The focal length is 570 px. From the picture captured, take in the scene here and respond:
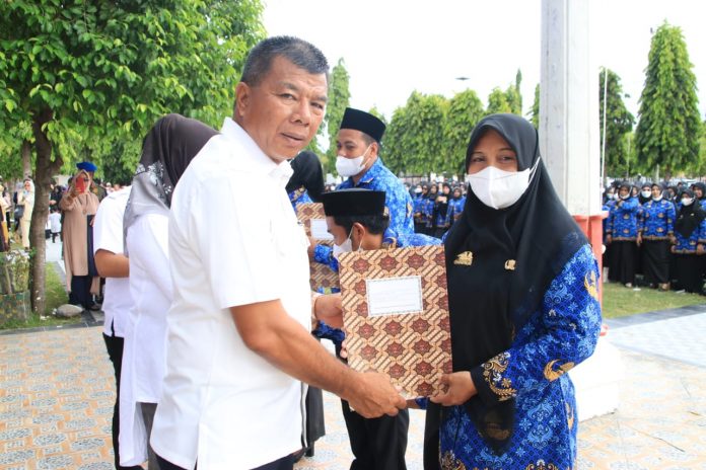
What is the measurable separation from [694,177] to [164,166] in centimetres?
6990

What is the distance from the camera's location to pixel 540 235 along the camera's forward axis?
6.47ft

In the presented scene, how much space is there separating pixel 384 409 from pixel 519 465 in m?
0.58

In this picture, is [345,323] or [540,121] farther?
[540,121]

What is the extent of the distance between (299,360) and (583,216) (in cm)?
341

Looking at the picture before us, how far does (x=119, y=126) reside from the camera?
7.51m

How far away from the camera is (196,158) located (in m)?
1.67

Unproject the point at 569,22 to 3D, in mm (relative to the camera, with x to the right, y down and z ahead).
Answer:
(1596, -1566, 4184)

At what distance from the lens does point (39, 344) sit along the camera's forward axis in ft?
23.2

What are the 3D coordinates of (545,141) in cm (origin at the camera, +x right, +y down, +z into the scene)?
(150, -73, 443)

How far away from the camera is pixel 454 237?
2232 millimetres

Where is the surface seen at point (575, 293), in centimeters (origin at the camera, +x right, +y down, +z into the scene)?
(74, 19, 188)

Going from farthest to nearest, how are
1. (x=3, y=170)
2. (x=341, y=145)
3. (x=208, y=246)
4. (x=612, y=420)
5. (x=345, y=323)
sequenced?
(x=3, y=170) > (x=612, y=420) > (x=341, y=145) > (x=345, y=323) > (x=208, y=246)

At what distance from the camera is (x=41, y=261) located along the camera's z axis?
863 centimetres

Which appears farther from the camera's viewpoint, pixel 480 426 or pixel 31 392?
pixel 31 392

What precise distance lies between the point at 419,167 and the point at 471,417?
4281 cm

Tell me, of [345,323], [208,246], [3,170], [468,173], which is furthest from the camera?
[3,170]

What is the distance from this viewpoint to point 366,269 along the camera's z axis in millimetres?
1869

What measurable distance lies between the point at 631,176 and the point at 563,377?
183 ft

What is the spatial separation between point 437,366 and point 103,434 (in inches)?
141

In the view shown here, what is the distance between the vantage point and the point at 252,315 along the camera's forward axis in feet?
4.99

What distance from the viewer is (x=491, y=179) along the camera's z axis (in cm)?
207

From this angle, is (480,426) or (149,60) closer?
(480,426)
